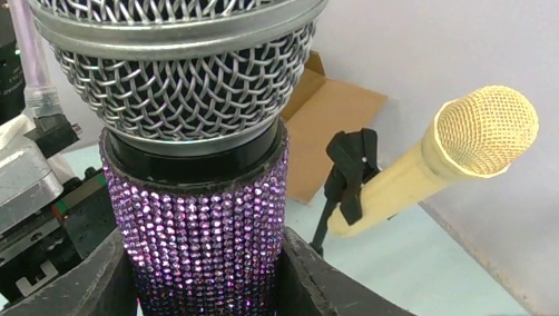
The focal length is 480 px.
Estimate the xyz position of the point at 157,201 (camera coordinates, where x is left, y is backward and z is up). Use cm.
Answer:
(2.4, -9.0, -0.9)

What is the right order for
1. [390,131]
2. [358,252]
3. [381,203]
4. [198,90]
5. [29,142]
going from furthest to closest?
[390,131], [358,252], [381,203], [29,142], [198,90]

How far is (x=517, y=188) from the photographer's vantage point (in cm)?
70.4

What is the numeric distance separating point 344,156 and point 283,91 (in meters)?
0.341

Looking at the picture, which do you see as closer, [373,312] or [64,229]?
[373,312]

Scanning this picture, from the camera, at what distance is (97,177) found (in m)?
0.229

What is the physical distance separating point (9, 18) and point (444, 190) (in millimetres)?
719

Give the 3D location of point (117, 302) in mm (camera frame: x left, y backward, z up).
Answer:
(35, -99, -31)

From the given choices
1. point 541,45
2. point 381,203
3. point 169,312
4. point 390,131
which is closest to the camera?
point 169,312

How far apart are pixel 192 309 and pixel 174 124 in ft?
0.173

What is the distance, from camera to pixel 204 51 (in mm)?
69

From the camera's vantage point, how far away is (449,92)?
750mm

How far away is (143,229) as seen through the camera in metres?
0.097

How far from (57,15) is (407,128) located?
2.647 feet

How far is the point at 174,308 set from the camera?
11.2 centimetres

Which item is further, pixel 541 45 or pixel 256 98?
pixel 541 45

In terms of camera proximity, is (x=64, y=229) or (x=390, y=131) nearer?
(x=64, y=229)

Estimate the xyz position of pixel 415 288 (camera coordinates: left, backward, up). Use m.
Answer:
(-0.189, -0.702, -0.186)

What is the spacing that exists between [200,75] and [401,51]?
77.3 centimetres

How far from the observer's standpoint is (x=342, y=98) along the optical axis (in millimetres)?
787

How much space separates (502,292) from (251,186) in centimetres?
73.3

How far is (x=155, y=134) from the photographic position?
81 millimetres

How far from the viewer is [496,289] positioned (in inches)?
28.55
